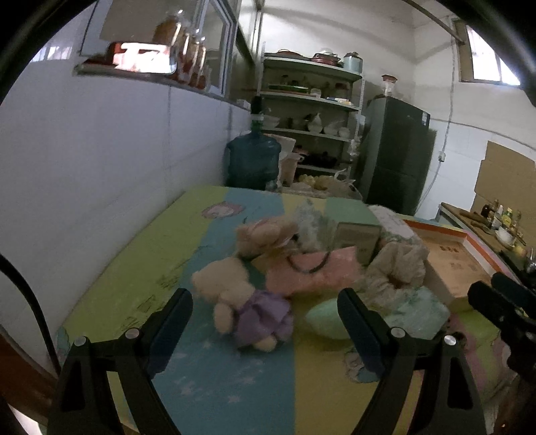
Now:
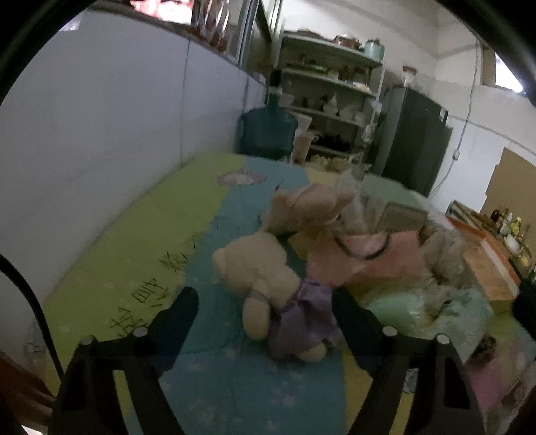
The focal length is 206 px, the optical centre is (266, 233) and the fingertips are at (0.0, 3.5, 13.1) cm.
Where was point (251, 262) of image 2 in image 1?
[218, 280]
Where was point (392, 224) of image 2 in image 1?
[346, 239]
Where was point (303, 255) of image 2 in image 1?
[264, 272]
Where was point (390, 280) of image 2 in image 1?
[331, 287]
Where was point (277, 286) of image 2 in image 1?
[237, 295]
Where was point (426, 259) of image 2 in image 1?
[378, 267]
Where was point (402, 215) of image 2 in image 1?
[354, 231]
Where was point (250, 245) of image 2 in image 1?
[218, 267]
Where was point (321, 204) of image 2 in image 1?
[269, 234]
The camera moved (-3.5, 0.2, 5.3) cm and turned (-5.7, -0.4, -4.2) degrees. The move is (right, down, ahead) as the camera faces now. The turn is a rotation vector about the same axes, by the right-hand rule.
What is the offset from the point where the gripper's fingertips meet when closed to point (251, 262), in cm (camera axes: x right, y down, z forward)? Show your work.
Same point in image 1: (218, 280)
Lens distortion: too large to triangulate
Estimated depth: about 13.6 cm
Right of the camera = (x - centre x) * depth / focal length = (251 - 266) * 13.6 / 206 = -1.0 cm
Down from the camera = (y - centre y) * depth / focal length = (262 - 233) * 13.6 / 206 = 1.9 cm
Offset = (right, down, depth) - fingertips = (-1.0, 1.9, 13.6) - (0.0, 3.5, 13.1) = (-1.0, -1.6, 0.5) cm
Would the fingertips close on that exact spot? maybe
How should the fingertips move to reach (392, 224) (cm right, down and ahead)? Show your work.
Same point in image 1: (346, 239)
Lens distortion: too large to triangulate
Estimated depth: about 19.5 cm
Right of the camera: about 13.8 cm
Down from the camera: about -1.0 cm
Offset = (right, down, depth) - fingertips = (13.8, -1.0, 19.5) - (0.0, 3.5, 13.1) = (13.8, -4.5, 6.4) cm
Would the fingertips close on that exact spot? no
